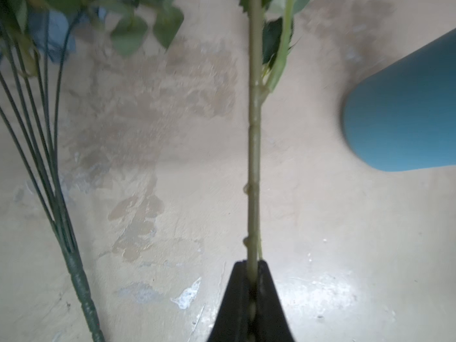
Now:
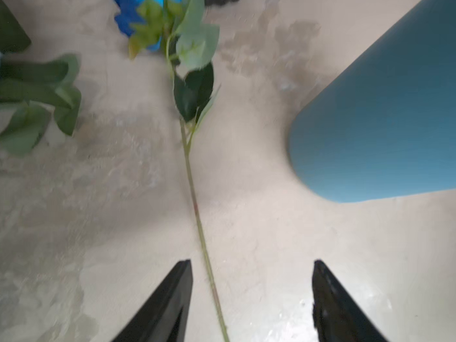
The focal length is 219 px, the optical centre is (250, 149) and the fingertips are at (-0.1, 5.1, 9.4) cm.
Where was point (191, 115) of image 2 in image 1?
[267, 59]
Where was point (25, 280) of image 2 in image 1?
[114, 156]
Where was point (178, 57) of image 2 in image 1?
[269, 3]
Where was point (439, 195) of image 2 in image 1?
out of view
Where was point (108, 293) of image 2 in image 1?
[175, 185]
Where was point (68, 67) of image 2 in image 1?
out of view
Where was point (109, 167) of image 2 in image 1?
[190, 86]
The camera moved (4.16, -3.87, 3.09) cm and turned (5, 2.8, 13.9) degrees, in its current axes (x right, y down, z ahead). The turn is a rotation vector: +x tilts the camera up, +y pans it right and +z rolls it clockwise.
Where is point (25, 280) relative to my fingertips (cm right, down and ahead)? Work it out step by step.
Same point in image 1: (114, 156)
Lens distortion: small
Without the rotation = (114, 156) rotated by (-5, -2.8, -13.9) degrees = (105, 211)
Shift in x = 105 - 25 = 80 px
Pixels from centre = 105 - 250 = -145 px
Depth = (focal length * move right - pixels from centre * move ahead) / shift = (219 * 4.16 - (-145) * 3.09) / 80 = (911.04 - (-448.05)) / 80 = 1359.09 / 80 = 17.0 cm
Right of the camera ≈ -17.5 cm
Down from the camera ≈ 9.6 cm
From the fingertips = (right, down, depth) - fingertips = (-17.5, 9.6, 17.0) - (-0.1, 5.1, 9.4) = (-17.4, 4.5, 7.6) cm
Would closing now pinch that exact spot? no
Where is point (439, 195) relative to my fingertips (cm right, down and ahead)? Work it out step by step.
Same point in image 1: out of view, so can't triangulate
Estimated depth ≈ 24.0 cm
Right of the camera ≈ 20.9 cm
Down from the camera ≈ 4.8 cm
From the fingertips = (right, down, depth) - fingertips = (20.9, 4.8, 24.0) - (-0.1, 5.1, 9.4) = (21.0, -0.3, 14.6) cm
Would closing now pinch that exact spot? no
